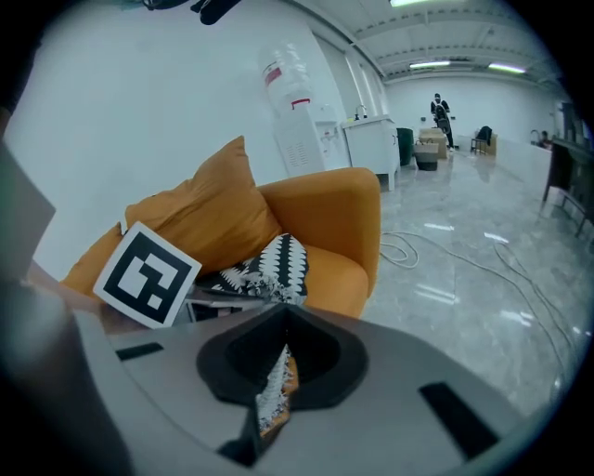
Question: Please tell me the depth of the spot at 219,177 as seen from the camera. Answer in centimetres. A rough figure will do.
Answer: 32 cm

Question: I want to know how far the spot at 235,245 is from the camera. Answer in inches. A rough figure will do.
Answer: 14 in

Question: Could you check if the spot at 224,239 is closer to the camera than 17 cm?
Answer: no

